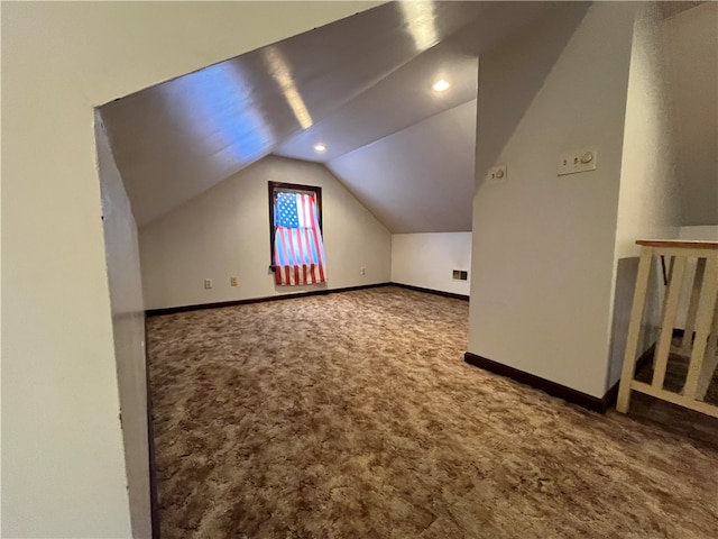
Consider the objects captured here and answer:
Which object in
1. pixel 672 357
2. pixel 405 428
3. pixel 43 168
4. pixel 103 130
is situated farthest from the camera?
pixel 672 357

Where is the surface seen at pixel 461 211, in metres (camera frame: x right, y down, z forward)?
(1.36, -0.77, 3.96)

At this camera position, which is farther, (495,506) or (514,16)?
(514,16)

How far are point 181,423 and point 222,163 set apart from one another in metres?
1.65

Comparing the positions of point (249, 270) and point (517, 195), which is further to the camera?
point (249, 270)

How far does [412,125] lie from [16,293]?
3.35 m

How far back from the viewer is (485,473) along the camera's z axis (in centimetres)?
113

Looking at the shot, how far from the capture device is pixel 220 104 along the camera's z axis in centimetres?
82

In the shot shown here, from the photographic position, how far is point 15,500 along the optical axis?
1.21 ft

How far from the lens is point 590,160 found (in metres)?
1.47

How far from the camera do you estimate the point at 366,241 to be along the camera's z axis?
5266 mm

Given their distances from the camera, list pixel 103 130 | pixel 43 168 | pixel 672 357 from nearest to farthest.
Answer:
pixel 43 168 → pixel 103 130 → pixel 672 357

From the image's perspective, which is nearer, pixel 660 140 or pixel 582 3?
pixel 582 3

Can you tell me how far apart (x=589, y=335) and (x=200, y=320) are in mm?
3414

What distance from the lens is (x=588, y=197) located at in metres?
1.50

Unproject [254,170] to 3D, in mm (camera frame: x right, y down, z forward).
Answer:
(-1424, -1348, 4055)

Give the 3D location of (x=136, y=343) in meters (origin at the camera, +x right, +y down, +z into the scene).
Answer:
(-0.78, 0.26, 1.04)

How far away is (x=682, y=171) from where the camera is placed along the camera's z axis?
7.23 ft

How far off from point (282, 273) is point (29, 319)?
13.3 ft

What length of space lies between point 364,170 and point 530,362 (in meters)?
3.30

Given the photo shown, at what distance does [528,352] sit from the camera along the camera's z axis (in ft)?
5.82

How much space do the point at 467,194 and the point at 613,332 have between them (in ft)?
7.92

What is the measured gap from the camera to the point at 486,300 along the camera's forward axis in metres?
1.96
